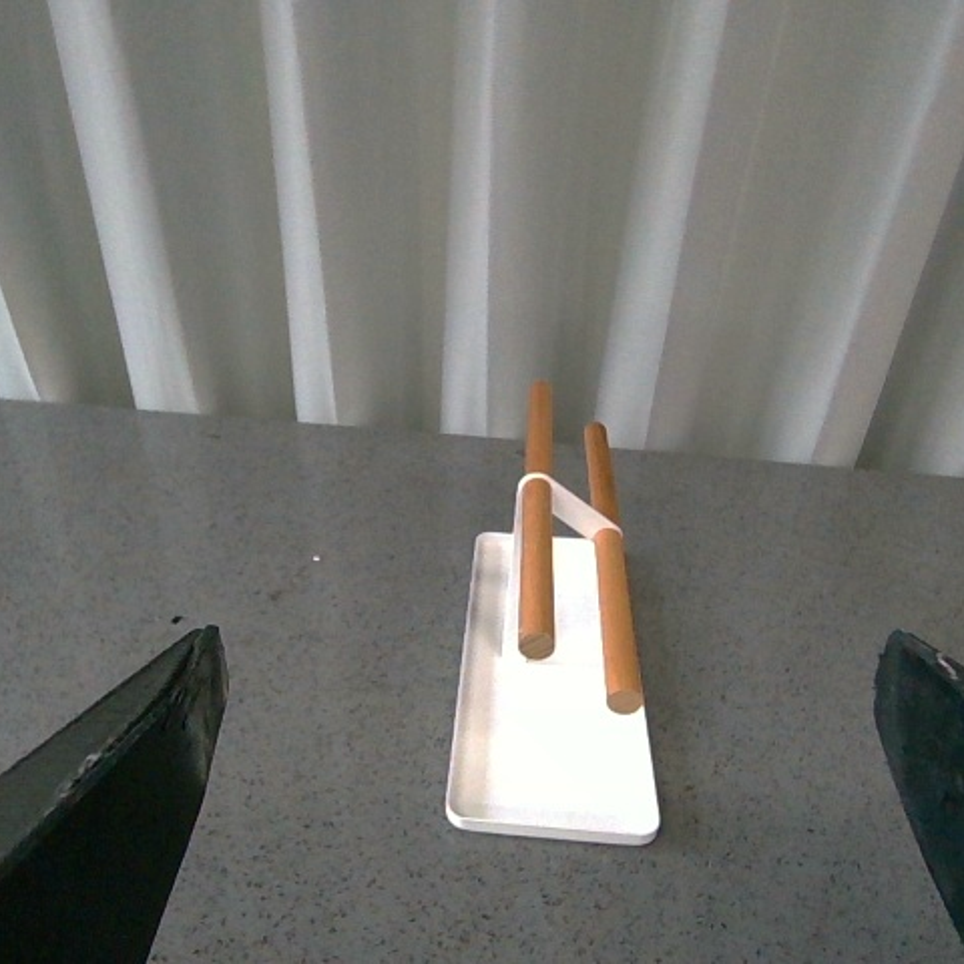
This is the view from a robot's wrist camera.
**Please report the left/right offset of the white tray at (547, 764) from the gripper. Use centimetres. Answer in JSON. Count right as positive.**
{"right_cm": 3}

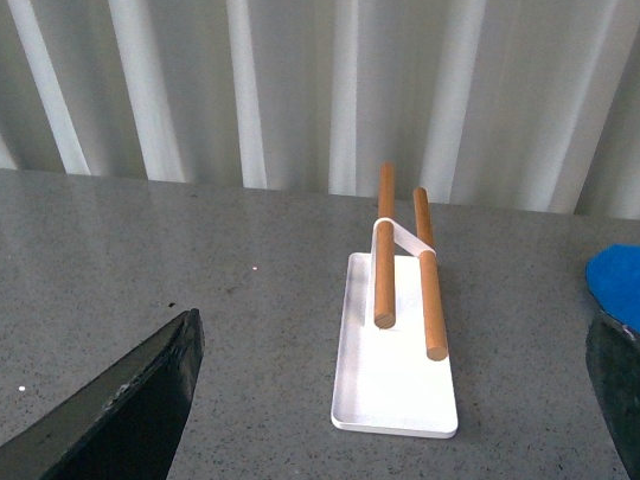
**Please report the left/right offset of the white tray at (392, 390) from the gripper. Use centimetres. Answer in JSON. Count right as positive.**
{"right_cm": 3}

